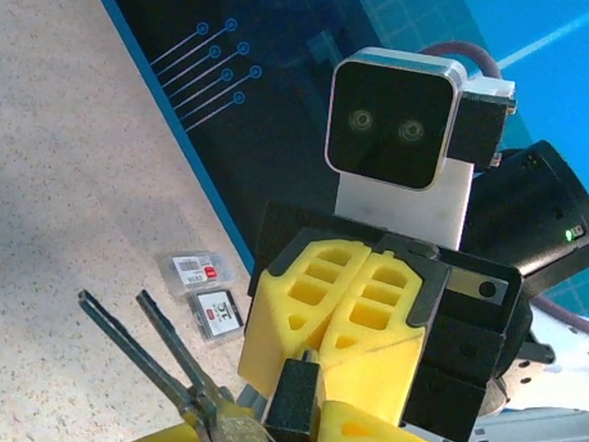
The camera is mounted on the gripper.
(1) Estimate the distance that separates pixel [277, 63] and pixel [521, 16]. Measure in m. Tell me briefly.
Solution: From pixel [277, 63] to pixel [521, 16] it is 0.311 m.
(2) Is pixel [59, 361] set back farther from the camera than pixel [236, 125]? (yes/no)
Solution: no
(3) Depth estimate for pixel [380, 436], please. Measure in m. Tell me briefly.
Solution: Relative to the camera, pixel [380, 436] sits at a depth of 0.076 m.
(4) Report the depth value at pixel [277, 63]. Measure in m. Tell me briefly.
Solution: In camera coordinates, pixel [277, 63] has a depth of 0.704 m.
